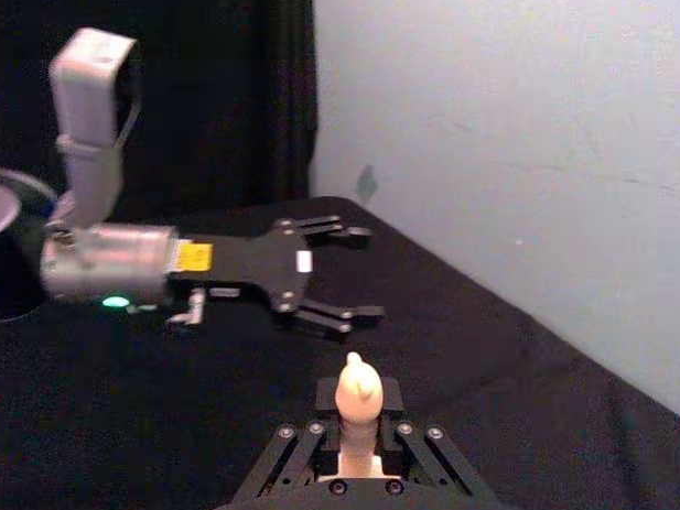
- pixel (x=285, y=270) camera distance (meters): 0.306
- pixel (x=77, y=185) camera distance (meters): 0.232
- viewer distance to pixel (x=126, y=120) (meters): 0.220
- pixel (x=331, y=184) depth from viewpoint (meters): 0.901
